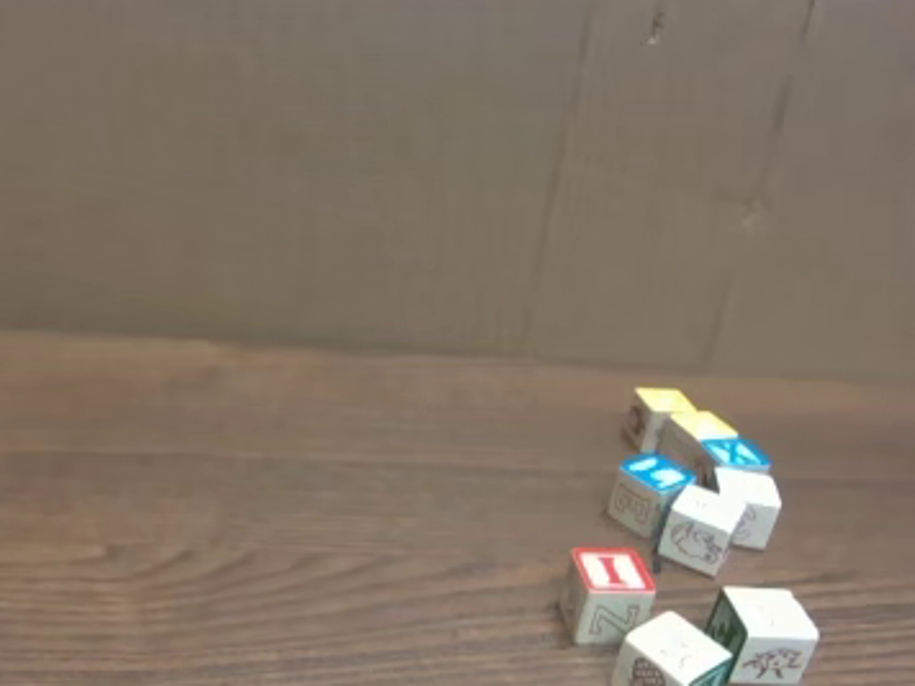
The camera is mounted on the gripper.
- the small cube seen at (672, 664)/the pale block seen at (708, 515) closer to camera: the small cube
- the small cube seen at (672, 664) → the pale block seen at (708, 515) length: 12 cm
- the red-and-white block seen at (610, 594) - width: 4 cm
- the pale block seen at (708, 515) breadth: 3 cm
